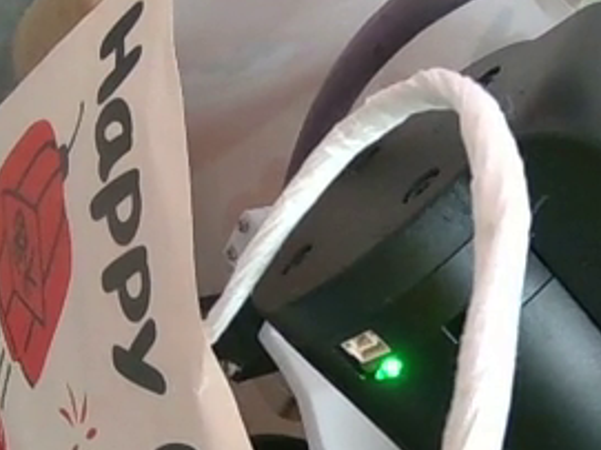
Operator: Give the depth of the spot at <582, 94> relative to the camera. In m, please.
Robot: Depth: 0.101 m.
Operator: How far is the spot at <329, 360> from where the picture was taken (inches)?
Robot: Looks like 4.8 in.
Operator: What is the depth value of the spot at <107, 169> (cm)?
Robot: Close to 16.2 cm.
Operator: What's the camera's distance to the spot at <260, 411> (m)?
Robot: 0.227 m or so.
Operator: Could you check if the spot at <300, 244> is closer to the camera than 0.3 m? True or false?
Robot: true
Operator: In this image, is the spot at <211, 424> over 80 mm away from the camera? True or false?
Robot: true
